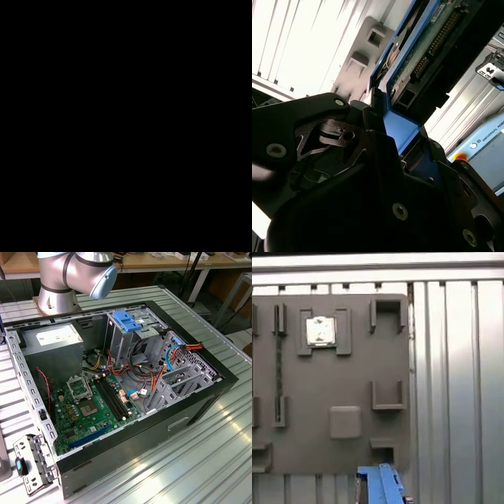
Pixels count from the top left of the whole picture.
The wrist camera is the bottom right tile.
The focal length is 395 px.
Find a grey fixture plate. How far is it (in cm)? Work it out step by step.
Position in the image: (324, 383)
Opposite edges: (325, 295), (325, 473)
Apparent size = 473 − 295 = 178 px
Physical size ≈ 21.7 cm
Depth = focal length × physical size ÷ apparent size = 395 × 21.7 ÷ 178 = 48.2 cm
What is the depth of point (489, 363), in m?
0.489
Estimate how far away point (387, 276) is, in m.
0.487
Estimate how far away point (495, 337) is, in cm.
48.9
